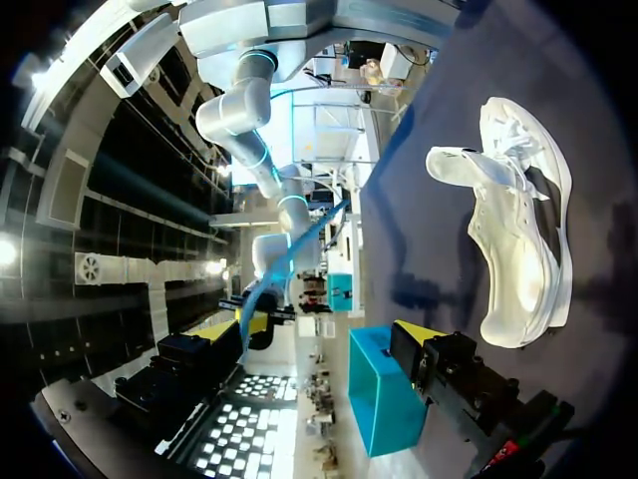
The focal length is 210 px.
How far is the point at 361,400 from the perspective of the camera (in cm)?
62.1

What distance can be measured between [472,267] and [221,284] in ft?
24.847

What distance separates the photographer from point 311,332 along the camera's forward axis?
670.4 centimetres

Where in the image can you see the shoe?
[521,228]

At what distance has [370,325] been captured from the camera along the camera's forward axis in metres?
0.910

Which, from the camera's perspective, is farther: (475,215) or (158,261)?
(158,261)

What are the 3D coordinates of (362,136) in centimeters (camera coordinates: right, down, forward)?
(70.5, -168.9, 293.3)

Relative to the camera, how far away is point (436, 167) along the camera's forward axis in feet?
0.525

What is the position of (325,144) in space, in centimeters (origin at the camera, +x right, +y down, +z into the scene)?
(15.7, -189.5, 367.1)

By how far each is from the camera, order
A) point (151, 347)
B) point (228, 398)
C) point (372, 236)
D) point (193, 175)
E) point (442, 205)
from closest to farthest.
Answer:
point (442, 205), point (372, 236), point (151, 347), point (193, 175), point (228, 398)

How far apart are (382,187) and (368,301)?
535 mm

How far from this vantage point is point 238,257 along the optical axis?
7.138 m

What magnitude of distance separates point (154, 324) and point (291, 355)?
15.906 feet

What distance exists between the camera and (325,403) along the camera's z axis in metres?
5.820

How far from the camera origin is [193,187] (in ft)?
15.699

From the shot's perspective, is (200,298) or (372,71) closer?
(372,71)

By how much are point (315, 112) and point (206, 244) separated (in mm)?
4977

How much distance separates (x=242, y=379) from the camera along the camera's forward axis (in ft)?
20.674
